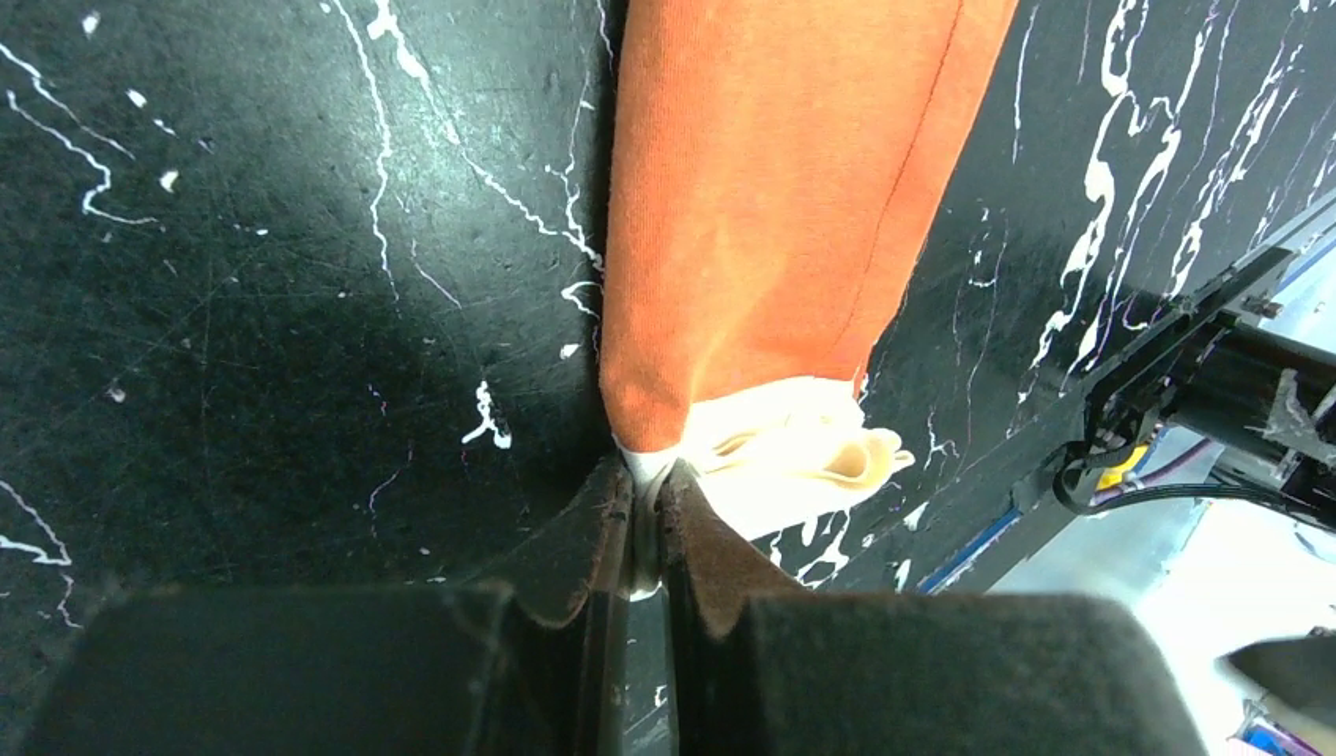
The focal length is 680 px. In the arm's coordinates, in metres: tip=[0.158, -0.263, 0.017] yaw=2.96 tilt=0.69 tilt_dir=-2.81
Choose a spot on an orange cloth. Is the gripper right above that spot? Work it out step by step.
Orange cloth: at (799, 103)
Spot straight below the gripper: (633, 455)
Offset right in the image ≈ 0.035 m
Offset up in the image ≈ 0.071 m
Image right, in the arm's axes = (cos(yaw), sin(yaw)) = (cos(2.96), sin(2.96)) = (-0.984, 0.181)
Image up, in the arm's axes = (-sin(yaw), cos(yaw)) = (-0.181, -0.984)
Move = offset right · image right + offset up · image up = 0.035 · (-0.984, 0.181) + 0.071 · (-0.181, -0.984) = (-0.047, -0.064) m
Goal = tip + move = (0.158, -0.263) + (-0.047, -0.064) = (0.111, -0.327) m
Distance to move = √((-0.047)² + (-0.064)²) = 0.079 m
Lined up (within 0.02 m)? 0.079 ≥ 0.02, so no
